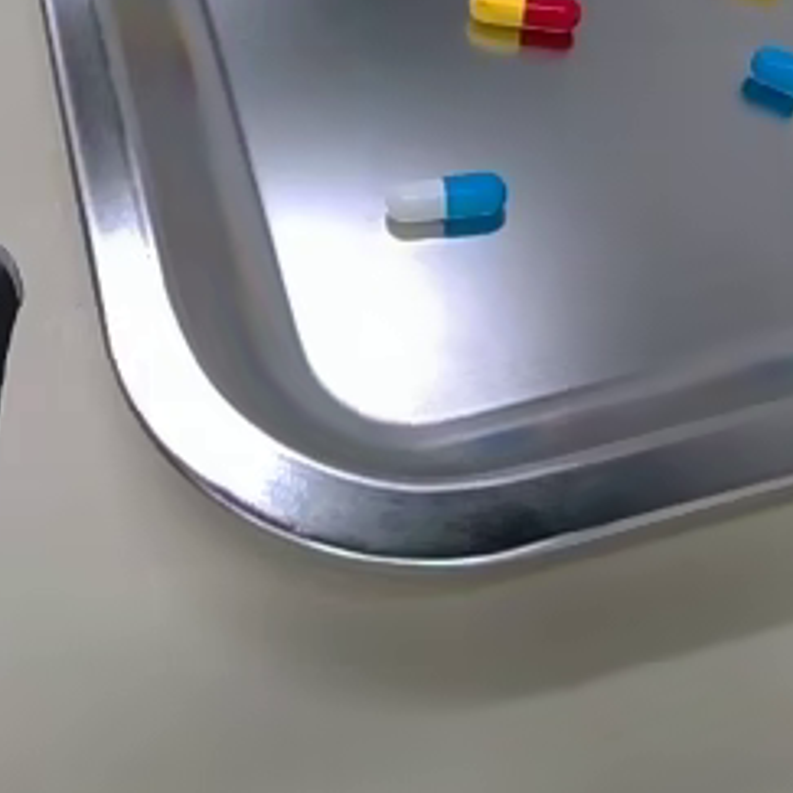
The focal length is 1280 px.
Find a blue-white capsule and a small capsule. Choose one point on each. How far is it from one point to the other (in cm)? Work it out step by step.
Blue-white capsule: at (458, 200), depth: about 21.1 cm
Small capsule: at (791, 73), depth: about 22.7 cm
Gap in the image plane: about 6.5 cm
Depth gap = 22.7 - 21.1 = 1.6 cm
Distance = sqrt(gap in the image plane^2 + depth gap^2) = sqrt(6.5^2 + 1.6^2) = 6.7 cm
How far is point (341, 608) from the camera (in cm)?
17.8
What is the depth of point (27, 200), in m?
0.221
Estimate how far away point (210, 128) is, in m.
0.227
